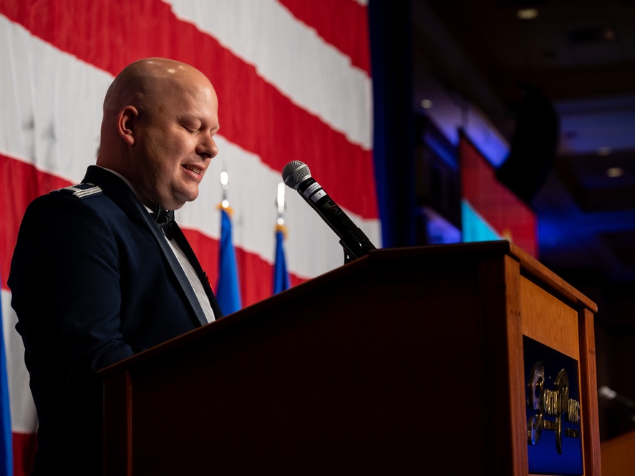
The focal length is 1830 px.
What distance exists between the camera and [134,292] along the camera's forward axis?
284 centimetres

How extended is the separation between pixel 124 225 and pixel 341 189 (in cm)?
470

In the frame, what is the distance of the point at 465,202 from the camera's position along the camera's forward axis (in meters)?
15.5

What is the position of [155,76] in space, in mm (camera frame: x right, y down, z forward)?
(-296, -294, 3348)

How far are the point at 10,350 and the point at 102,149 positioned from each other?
3.25ft

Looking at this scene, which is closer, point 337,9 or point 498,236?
point 337,9

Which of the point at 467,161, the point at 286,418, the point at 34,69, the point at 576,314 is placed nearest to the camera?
the point at 286,418

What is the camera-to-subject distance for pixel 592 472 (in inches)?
119

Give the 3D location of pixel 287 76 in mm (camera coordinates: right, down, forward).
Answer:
(-117, -629, 7160)

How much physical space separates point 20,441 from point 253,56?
2.76m

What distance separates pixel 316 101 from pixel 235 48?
1096 mm

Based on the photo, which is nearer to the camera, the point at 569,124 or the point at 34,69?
the point at 34,69

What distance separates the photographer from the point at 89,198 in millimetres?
2911

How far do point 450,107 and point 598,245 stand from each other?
1241cm

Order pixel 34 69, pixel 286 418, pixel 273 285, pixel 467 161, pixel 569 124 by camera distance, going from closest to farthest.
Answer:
1. pixel 286 418
2. pixel 34 69
3. pixel 273 285
4. pixel 467 161
5. pixel 569 124

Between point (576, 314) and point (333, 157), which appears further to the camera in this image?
point (333, 157)

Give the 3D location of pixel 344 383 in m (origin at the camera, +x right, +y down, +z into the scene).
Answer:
(0.03, 0.17, 2.14)

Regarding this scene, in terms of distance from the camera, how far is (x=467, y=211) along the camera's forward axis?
50.5 feet

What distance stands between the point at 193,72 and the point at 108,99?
0.17 meters

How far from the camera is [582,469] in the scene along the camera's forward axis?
282 cm

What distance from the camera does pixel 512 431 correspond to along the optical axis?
1972 mm

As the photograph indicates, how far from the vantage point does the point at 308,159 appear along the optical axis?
717 centimetres

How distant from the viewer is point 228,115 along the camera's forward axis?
6.24 metres
